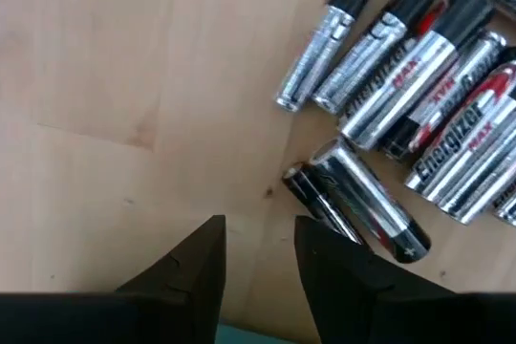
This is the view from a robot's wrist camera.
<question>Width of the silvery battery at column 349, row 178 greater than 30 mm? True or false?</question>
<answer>false</answer>
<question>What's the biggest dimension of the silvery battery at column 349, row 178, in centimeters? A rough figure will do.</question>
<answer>5 cm</answer>
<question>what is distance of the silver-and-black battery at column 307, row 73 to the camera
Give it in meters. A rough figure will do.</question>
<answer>0.09 m</answer>
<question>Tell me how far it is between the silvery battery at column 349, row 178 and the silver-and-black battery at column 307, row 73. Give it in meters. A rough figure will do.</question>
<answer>0.04 m</answer>
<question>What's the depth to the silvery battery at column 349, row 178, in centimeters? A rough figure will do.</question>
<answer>10 cm</answer>
